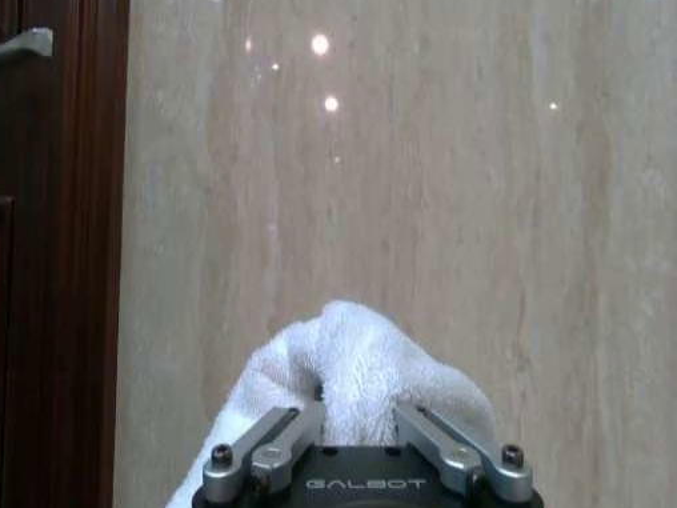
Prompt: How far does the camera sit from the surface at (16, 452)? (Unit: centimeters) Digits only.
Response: 48.6

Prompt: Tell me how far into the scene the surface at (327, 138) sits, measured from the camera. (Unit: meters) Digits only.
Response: 0.379

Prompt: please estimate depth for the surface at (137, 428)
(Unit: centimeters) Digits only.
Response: 37.7

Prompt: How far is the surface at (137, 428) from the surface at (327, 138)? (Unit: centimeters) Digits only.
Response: 25.5

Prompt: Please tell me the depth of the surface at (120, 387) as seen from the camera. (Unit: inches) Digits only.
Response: 14.9

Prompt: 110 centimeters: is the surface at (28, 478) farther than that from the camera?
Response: no

